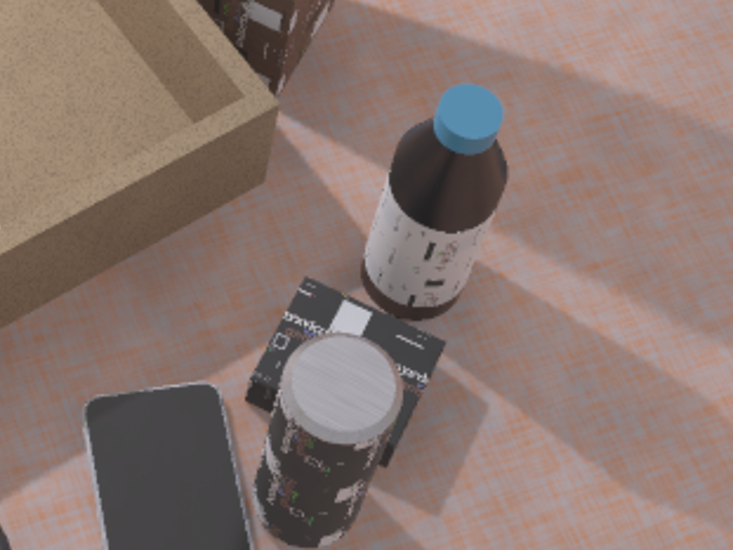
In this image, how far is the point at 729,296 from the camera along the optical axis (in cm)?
100.9

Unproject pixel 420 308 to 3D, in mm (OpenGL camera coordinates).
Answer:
(28, -17, -960)

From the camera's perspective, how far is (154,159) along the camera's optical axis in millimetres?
907

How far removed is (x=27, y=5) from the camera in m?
1.027

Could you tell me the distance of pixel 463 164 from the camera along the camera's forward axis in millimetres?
863

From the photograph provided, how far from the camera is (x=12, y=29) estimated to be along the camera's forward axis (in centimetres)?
101.8

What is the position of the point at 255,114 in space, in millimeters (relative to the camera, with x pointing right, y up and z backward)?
(-55, 80, -928)

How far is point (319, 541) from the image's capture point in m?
0.890

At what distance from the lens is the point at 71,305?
94.5 centimetres

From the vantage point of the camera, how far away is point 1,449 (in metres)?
0.902

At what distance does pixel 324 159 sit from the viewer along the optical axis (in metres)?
1.011
